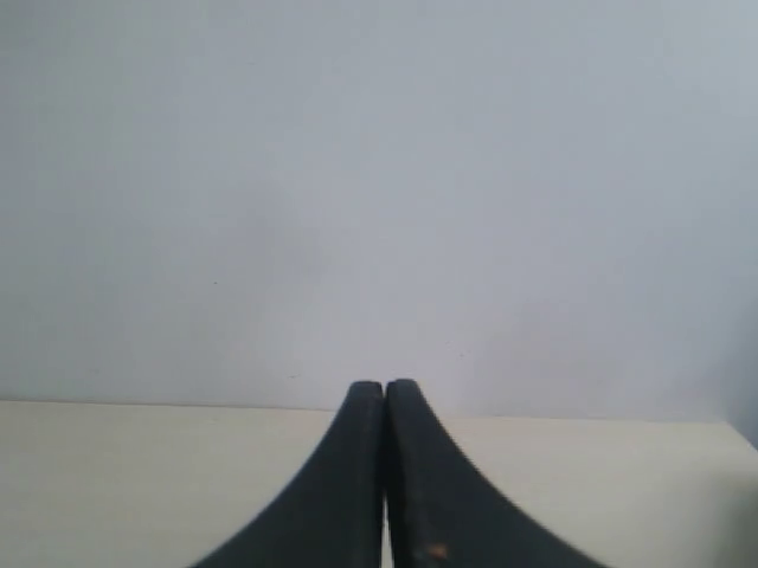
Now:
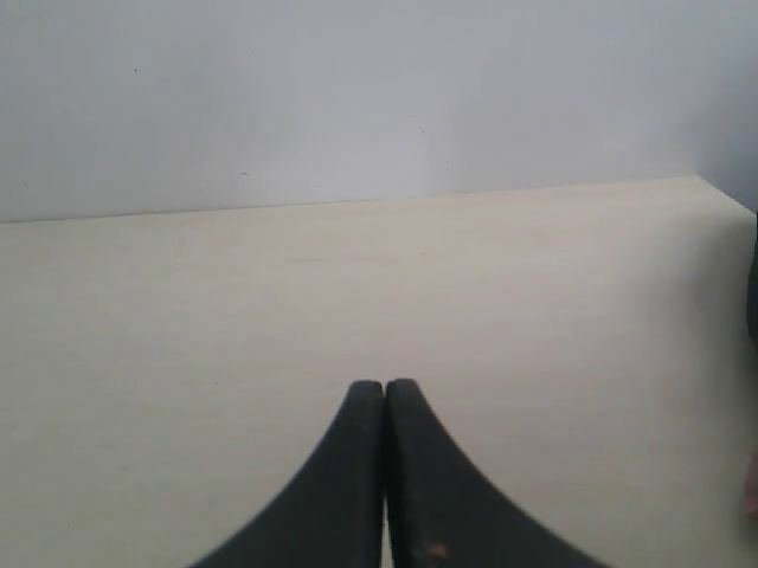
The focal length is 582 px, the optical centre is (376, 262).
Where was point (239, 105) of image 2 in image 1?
[310, 316]
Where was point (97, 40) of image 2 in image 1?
[199, 257]
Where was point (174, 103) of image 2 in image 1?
[254, 310]
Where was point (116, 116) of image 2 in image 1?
[202, 318]
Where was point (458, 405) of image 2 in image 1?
out of view
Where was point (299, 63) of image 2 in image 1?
[366, 285]
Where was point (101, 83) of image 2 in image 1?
[195, 290]
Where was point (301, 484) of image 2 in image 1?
on the gripper
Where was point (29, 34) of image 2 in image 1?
[143, 249]
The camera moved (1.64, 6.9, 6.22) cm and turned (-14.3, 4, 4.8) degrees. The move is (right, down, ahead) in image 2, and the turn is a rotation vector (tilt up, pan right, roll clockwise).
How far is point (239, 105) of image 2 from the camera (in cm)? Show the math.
Same point in image 1: (310, 316)
Lens distortion: small
With the camera's turn undone = (310, 316) rotated by (14.3, -4, -4.8) degrees = (266, 177)
Shift in y = 177 - 105 = 72 px
Pixels from centre = 177 - 262 = -85 px
Depth = (focal length × move down - pixels from centre × move ahead) / shift = (582 × 6.9 - (-85) × 6.22) / 72 = (4015.8 - (-528.7)) / 72 = 4544.5 / 72 = 63.1 cm
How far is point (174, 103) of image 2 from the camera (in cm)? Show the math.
Same point in image 1: (254, 310)
Lens distortion: small
With the camera's turn undone = (254, 310) rotated by (14.3, -4, -4.8) degrees = (208, 176)
Shift in y = 176 - 103 = 73 px
Pixels from centre = 176 - 262 = -86 px
Depth = (focal length × move down - pixels from centre × move ahead) / shift = (582 × 6.9 - (-86) × 6.22) / 73 = (4015.8 - (-534.92)) / 73 = 4550.72 / 73 = 62.3 cm
